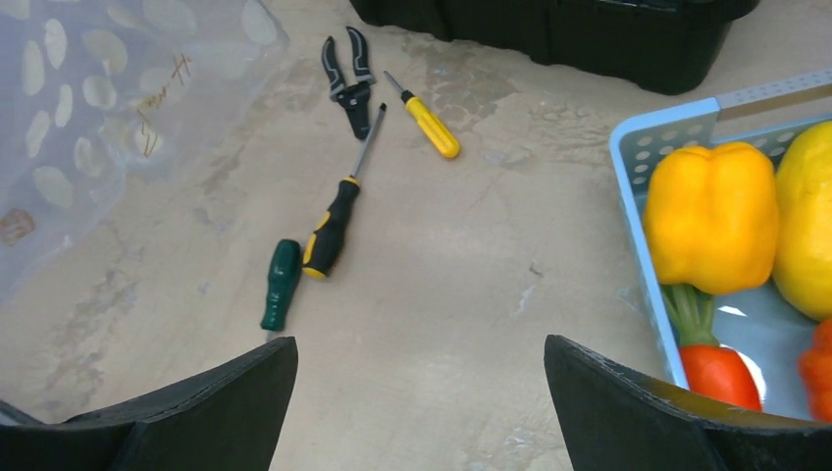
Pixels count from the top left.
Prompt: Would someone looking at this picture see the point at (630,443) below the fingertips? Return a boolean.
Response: true

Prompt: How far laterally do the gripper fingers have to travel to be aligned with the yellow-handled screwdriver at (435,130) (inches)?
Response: right by 0.7 in

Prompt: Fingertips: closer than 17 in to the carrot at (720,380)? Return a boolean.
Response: true

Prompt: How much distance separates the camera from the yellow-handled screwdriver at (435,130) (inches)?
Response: roughly 15.9 in

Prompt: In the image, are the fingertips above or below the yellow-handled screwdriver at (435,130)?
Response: below

